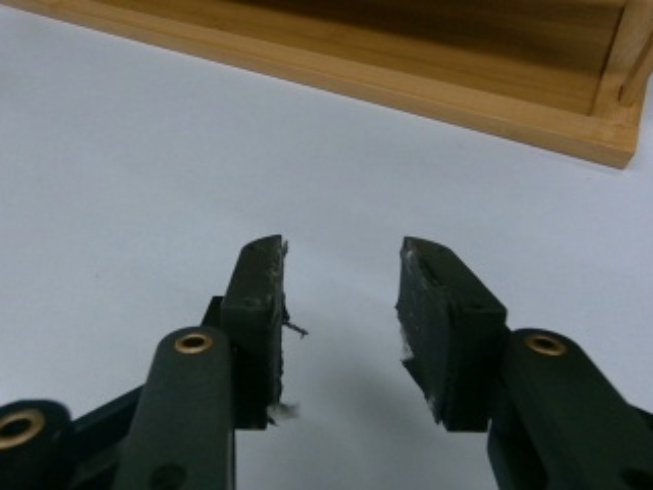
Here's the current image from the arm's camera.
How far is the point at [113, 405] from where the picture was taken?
6.5 centimeters
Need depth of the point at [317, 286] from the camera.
16.8 centimeters
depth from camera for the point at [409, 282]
9.6 centimeters
